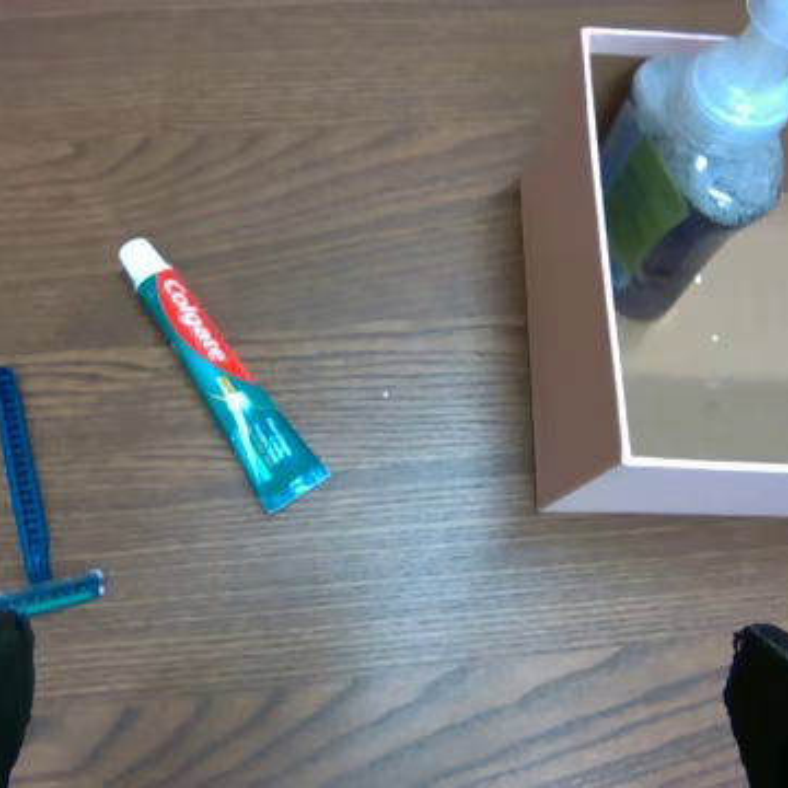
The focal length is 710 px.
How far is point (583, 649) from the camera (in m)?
0.31
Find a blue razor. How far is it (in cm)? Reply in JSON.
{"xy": [49, 594], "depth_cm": 29.8}
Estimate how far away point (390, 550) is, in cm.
31.9
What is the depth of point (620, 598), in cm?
31.8
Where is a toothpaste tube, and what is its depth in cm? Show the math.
Location: (283, 467)
Opposite edges: (130, 240), (300, 495)
Span in the image = sqrt((300 - 130)**2 + (495 - 240)**2) = 306 px
Actual span ~ 14.7 cm
Depth = focal length * actual span / span in the image = 710 * 14.7 / 306 = 34.1 cm
